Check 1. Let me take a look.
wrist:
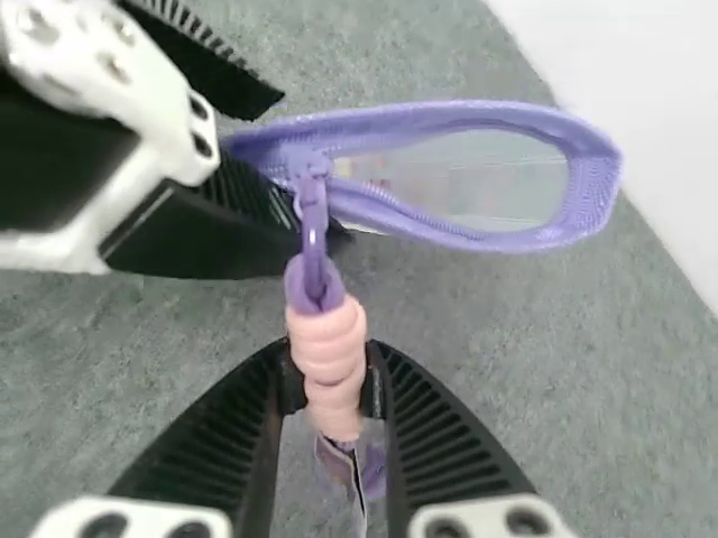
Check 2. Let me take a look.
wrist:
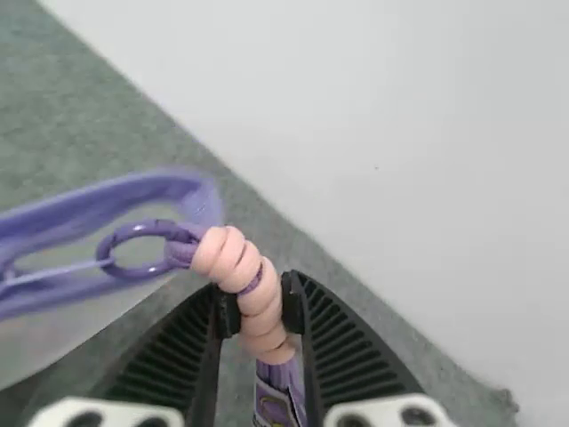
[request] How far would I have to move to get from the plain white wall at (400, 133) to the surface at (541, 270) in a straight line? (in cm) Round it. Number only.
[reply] 23
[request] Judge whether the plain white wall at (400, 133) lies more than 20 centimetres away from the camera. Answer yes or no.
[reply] Yes.
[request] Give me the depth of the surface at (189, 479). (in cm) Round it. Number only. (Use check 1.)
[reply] 8
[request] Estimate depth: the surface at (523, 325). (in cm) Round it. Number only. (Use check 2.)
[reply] 51
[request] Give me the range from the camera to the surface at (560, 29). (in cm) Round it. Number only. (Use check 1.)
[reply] 43
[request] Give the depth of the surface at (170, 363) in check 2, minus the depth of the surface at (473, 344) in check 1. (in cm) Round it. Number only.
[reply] -30
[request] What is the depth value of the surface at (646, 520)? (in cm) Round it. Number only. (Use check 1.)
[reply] 43
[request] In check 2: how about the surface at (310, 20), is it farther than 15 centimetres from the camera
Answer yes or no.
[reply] Yes.
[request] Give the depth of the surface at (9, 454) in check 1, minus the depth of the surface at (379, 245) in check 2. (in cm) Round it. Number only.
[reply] -25
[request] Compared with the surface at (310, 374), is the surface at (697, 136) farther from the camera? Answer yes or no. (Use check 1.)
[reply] Yes.
